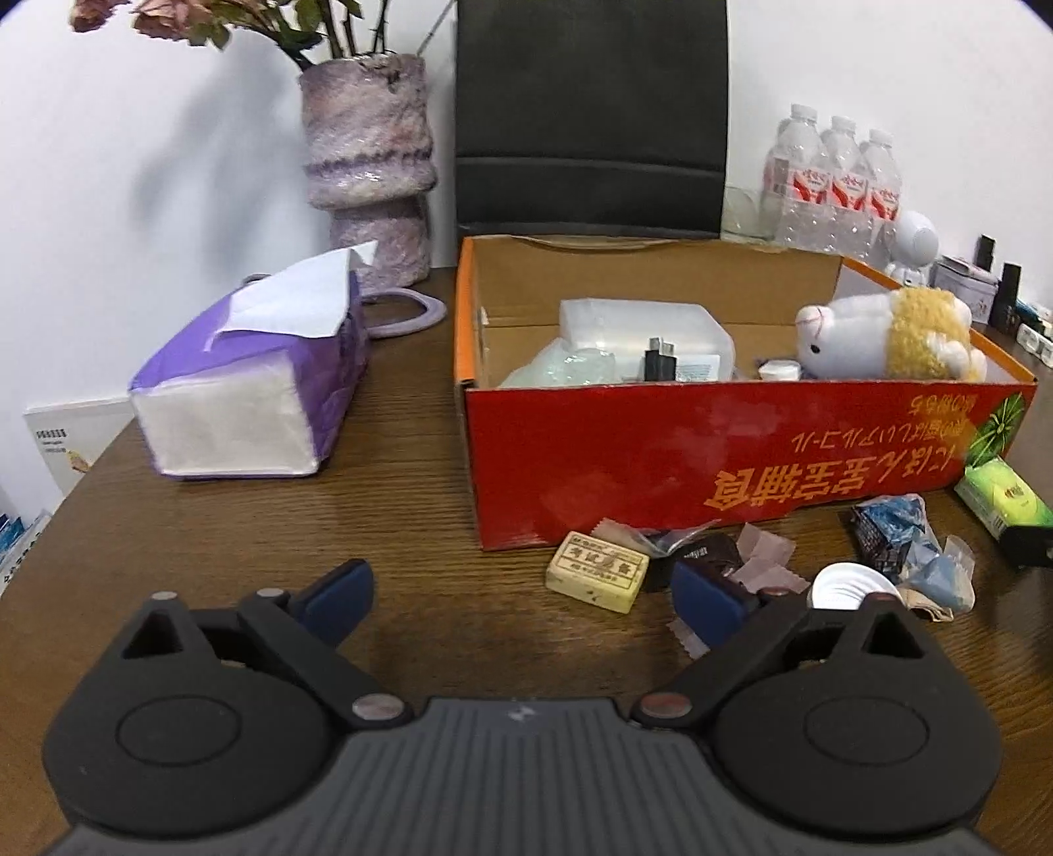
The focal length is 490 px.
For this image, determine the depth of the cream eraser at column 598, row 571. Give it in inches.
Roughly 6in from the viewpoint.
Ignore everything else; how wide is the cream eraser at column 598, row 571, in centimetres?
2cm
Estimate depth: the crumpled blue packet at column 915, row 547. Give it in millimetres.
Its depth is about 145mm.
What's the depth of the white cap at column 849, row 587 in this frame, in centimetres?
Roughly 14cm from the viewpoint.
